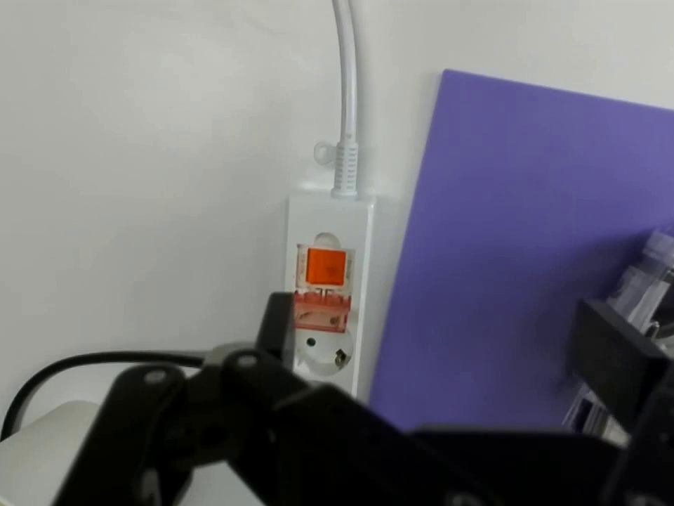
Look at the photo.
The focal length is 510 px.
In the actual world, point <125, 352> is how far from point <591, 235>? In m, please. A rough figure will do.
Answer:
around 0.31 metres
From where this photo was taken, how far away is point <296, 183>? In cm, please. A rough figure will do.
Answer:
around 32 centimetres
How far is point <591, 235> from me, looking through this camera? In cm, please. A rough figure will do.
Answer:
around 31 centimetres
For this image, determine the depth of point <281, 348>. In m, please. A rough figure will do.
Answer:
around 0.13 metres
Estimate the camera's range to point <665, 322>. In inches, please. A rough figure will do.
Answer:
around 11 inches
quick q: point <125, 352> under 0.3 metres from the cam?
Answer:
nope
